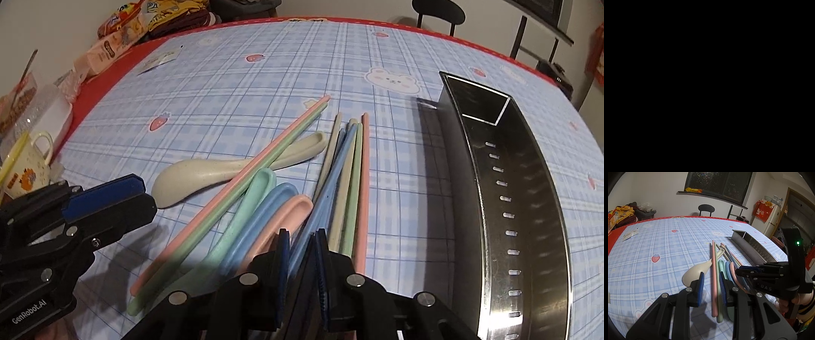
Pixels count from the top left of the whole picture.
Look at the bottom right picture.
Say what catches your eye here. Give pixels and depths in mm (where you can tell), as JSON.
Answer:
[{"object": "chair", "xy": [706, 208], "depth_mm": 1017}, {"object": "pink chopstick", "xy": [713, 269], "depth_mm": 183}, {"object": "fridge", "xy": [772, 218], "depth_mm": 1280}, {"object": "cream spoon", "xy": [695, 271], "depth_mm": 157}, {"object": "long steel holder", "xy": [753, 248]}, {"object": "paper card", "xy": [630, 233]}]

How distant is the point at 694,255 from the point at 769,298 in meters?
0.246

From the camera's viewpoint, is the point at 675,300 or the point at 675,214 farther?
the point at 675,214

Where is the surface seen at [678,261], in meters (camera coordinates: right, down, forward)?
(-0.081, 0.016, 0.186)

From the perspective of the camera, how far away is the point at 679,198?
873 mm

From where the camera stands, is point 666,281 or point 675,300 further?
point 666,281

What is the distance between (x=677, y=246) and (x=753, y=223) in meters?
2.129

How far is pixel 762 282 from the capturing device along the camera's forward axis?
0.102 metres

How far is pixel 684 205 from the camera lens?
0.984 metres

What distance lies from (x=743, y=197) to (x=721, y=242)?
1.926 metres

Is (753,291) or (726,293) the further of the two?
(753,291)

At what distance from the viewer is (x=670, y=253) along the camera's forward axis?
196 millimetres

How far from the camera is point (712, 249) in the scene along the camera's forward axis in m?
0.253

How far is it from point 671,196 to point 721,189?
0.936m

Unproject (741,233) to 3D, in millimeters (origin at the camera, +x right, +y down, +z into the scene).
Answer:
(144, -102, 361)

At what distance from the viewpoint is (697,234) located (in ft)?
1.003

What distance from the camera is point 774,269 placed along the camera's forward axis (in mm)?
131

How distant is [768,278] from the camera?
102 mm
